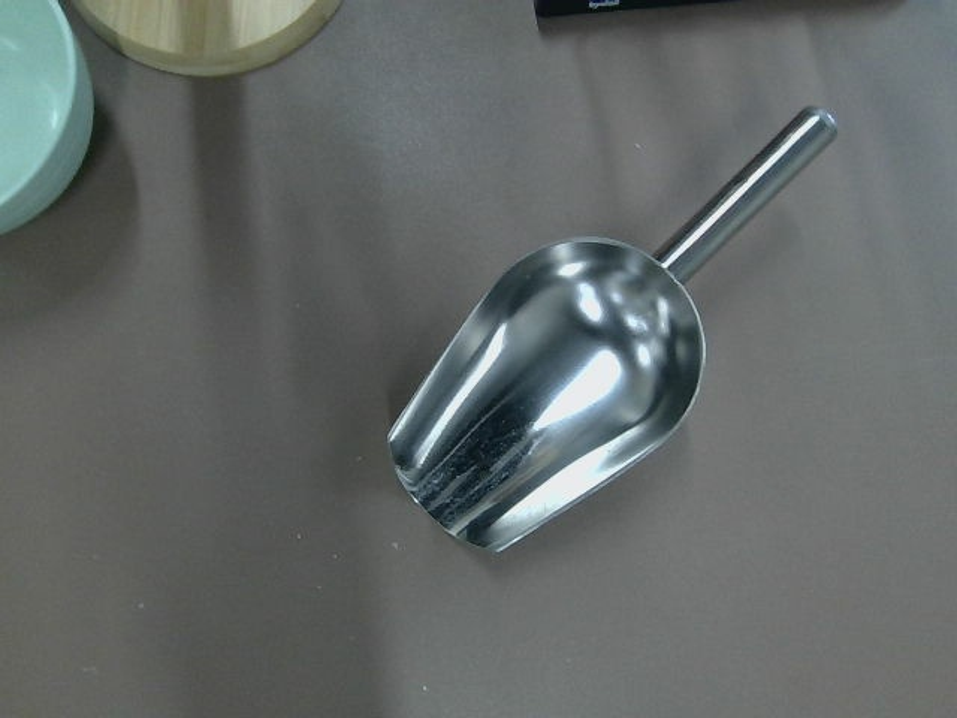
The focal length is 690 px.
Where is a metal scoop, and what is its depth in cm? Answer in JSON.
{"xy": [570, 373], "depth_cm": 29.8}
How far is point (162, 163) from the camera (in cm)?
33.5
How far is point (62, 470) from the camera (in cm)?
31.4
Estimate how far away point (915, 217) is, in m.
0.34
